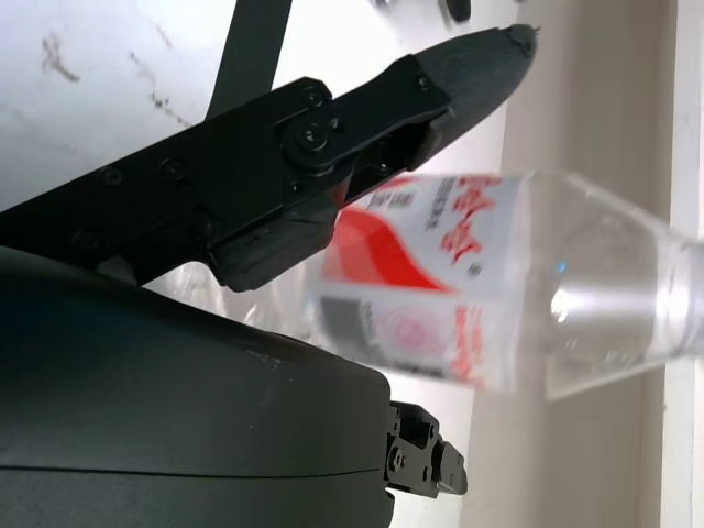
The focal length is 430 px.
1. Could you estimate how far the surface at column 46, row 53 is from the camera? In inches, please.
4.7 in
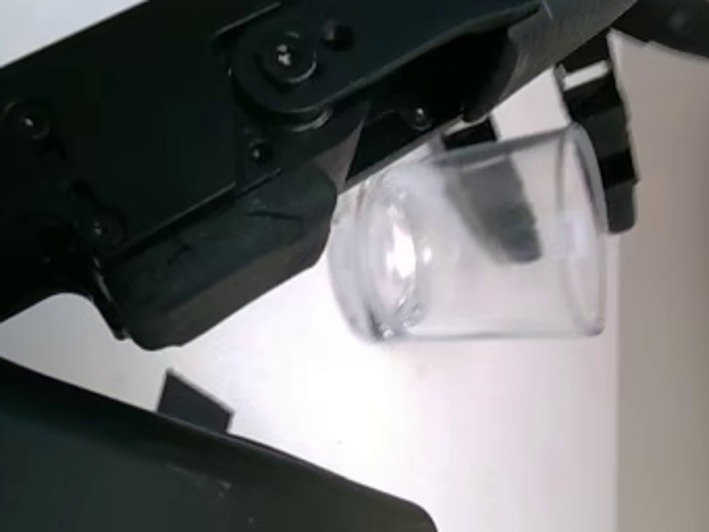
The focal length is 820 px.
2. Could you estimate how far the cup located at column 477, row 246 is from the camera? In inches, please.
11.5 in
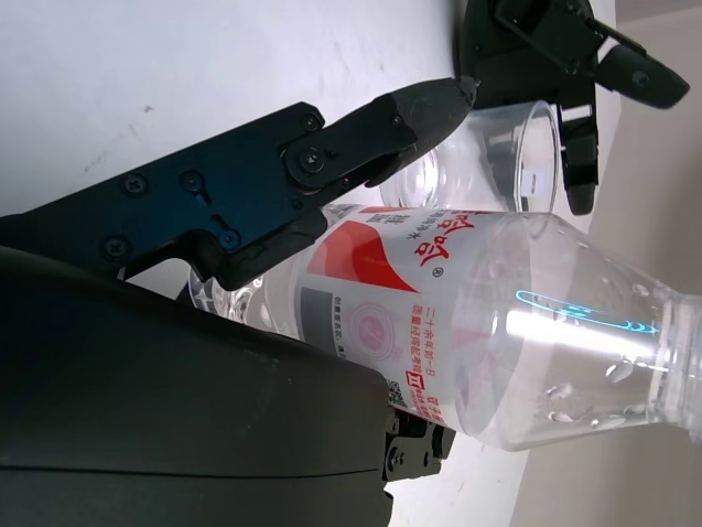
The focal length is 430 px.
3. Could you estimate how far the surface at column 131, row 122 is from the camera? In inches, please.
6.1 in
